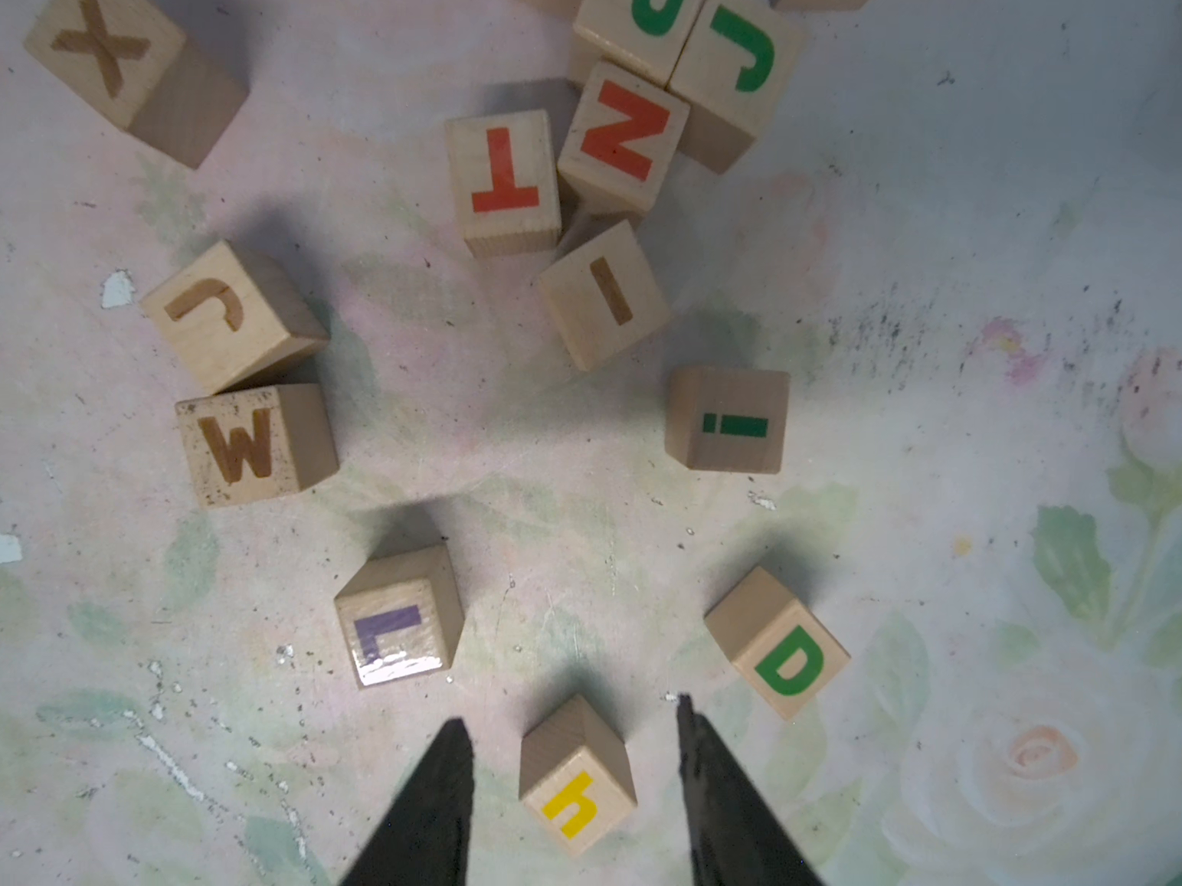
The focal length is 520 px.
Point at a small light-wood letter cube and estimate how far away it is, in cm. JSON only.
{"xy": [773, 639], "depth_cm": 16.7}
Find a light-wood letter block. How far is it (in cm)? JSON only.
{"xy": [400, 613], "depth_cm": 15.8}
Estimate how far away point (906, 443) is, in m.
0.19
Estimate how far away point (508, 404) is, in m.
0.18
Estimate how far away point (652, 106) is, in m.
0.14
